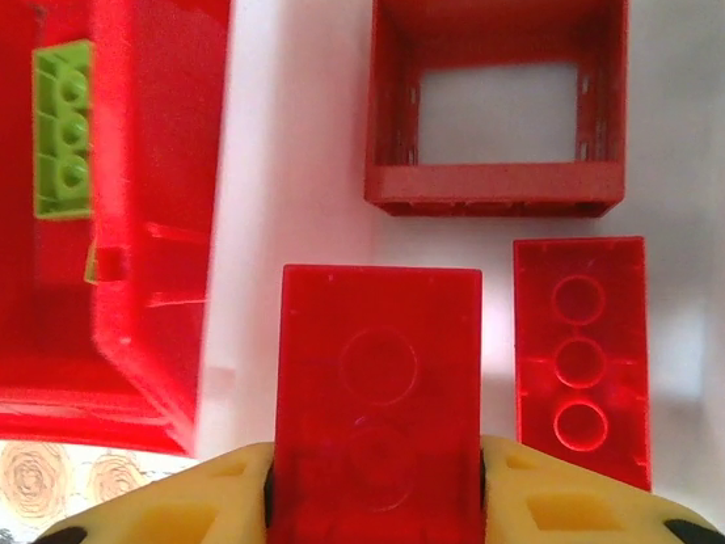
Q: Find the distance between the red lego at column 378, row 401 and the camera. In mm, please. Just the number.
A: 78
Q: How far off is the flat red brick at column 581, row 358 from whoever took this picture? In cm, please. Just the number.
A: 13.0
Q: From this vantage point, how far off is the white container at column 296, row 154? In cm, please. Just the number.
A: 10.7
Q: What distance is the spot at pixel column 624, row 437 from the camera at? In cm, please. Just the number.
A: 12.7
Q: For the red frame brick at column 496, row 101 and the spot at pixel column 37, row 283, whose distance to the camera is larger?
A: spot at pixel column 37, row 283
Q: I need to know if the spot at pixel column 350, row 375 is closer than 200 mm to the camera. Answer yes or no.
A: yes
